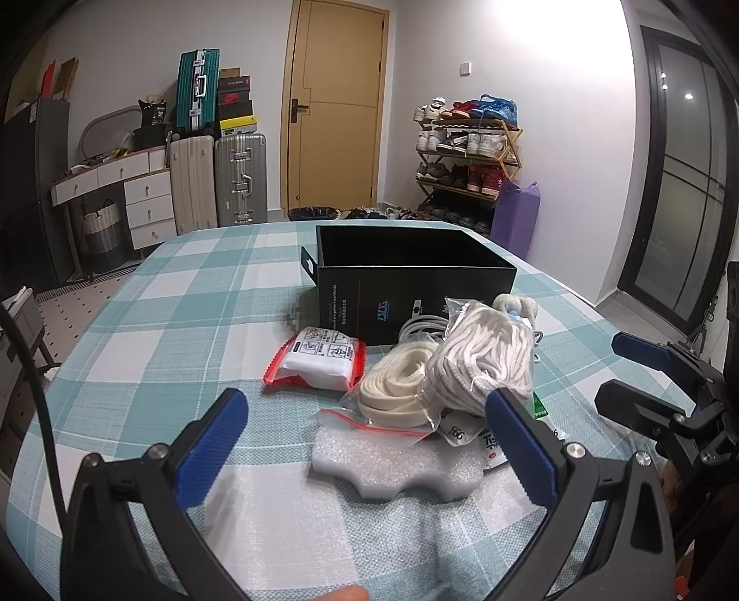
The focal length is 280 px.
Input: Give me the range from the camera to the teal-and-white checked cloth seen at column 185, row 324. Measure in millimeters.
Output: 248mm
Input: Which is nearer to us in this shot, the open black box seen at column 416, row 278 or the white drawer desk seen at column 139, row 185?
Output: the open black box
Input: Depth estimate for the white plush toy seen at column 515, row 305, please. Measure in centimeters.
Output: 23.0cm
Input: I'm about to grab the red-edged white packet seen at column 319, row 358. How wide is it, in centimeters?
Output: 6.7cm
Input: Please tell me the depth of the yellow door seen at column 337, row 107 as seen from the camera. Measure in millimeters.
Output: 2024mm
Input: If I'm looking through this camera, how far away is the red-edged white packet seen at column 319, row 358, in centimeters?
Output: 19.2cm
